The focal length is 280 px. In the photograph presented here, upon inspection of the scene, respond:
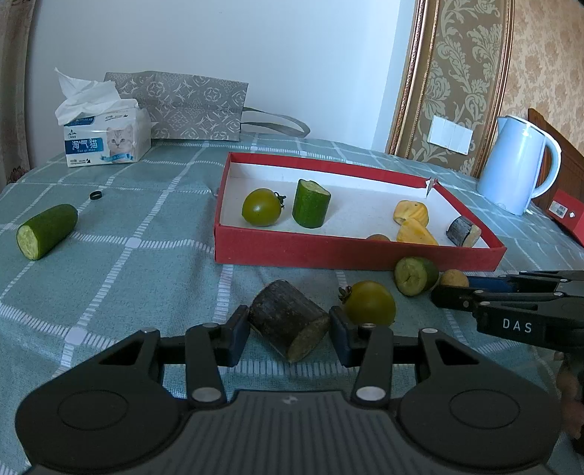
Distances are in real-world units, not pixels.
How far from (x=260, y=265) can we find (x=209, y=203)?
113 mm

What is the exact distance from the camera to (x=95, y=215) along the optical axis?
23.6cm

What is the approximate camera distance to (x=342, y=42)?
66.3 centimetres

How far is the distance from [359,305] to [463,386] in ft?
0.354

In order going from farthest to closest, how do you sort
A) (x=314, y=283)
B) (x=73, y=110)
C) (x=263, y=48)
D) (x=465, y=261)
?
(x=263, y=48) → (x=73, y=110) → (x=465, y=261) → (x=314, y=283)

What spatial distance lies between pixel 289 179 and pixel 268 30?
570 millimetres

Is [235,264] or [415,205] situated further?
[415,205]

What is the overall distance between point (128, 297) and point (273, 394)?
14.7cm

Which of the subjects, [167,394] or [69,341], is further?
[69,341]

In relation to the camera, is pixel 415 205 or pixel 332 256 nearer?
pixel 332 256

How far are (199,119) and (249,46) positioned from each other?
0.370m

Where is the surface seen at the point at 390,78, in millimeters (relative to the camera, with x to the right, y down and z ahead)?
(295, -479, 707)

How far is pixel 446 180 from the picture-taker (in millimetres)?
597

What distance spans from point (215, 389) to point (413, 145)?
85.4 cm

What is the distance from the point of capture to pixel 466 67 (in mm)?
627

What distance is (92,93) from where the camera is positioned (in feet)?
0.976

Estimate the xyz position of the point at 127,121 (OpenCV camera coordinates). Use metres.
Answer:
(-0.236, -0.169, 0.328)

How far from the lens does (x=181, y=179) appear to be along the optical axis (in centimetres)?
33.2

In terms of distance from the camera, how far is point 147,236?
0.225 m

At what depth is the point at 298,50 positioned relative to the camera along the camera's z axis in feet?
2.194

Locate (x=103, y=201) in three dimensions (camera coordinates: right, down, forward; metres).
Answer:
(-0.210, -0.042, 0.259)

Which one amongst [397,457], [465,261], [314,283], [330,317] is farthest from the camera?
[465,261]

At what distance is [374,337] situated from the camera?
0.299ft
